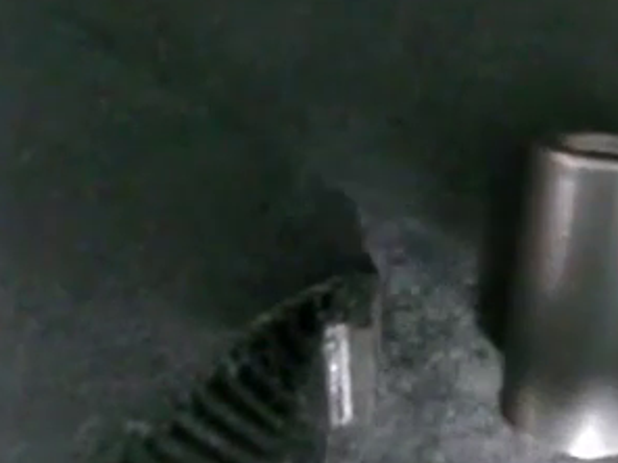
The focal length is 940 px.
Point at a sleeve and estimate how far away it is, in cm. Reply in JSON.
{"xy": [589, 282], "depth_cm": 9.6}
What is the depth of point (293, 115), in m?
0.10
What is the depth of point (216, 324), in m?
0.11
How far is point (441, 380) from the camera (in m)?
0.11
